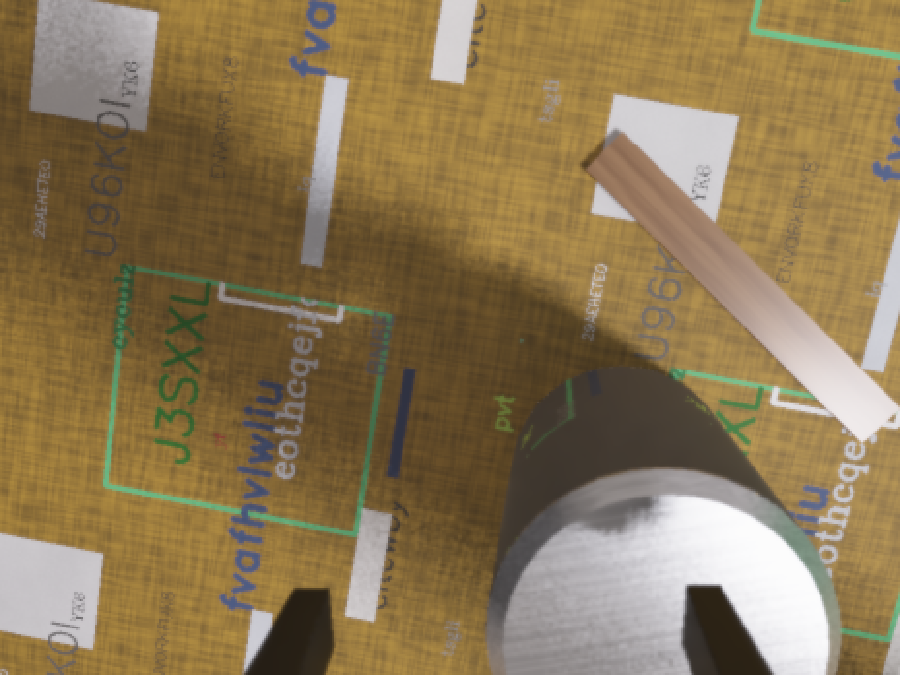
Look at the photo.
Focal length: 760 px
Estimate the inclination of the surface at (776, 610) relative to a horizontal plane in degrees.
0
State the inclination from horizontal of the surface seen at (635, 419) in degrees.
90
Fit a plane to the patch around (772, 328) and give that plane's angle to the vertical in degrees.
90
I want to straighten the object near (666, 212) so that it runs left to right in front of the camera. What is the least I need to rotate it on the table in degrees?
43
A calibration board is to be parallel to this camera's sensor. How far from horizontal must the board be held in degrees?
13
